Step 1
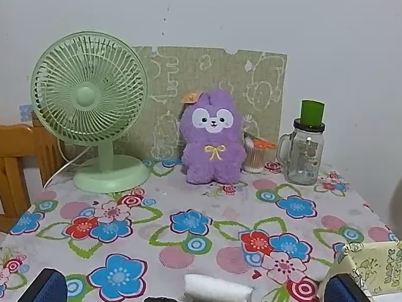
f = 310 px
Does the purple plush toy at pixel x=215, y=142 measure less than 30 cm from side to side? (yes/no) Yes.
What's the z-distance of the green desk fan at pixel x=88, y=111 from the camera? Measured from the camera, the green desk fan at pixel x=88, y=111 is 51.7 cm away.
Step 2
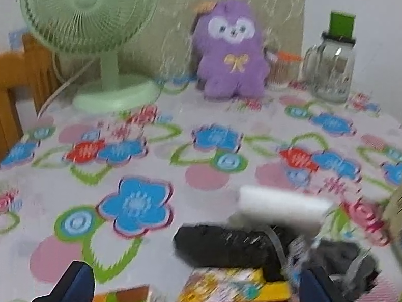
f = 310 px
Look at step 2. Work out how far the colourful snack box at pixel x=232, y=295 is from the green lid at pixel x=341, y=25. The colourful snack box at pixel x=232, y=295 and the green lid at pixel x=341, y=25 sit about 55.0 cm from each other.
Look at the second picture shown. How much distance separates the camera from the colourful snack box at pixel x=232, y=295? The colourful snack box at pixel x=232, y=295 sits 19.5 cm from the camera.
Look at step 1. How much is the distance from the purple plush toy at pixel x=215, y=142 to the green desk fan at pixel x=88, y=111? distance from the purple plush toy at pixel x=215, y=142 to the green desk fan at pixel x=88, y=111 is roughly 27.4 cm
